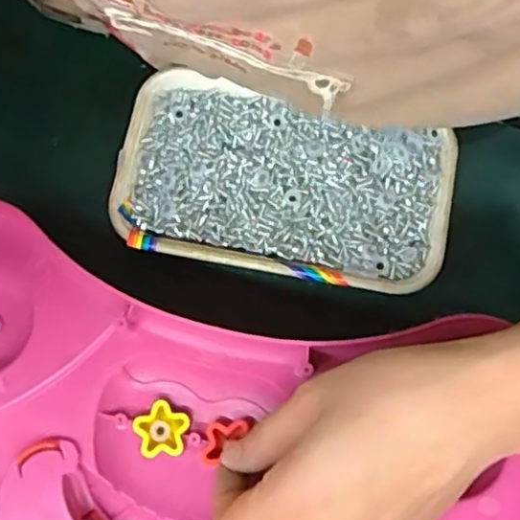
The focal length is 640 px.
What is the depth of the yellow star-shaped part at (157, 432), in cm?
31.3
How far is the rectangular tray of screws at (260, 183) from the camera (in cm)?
36.0
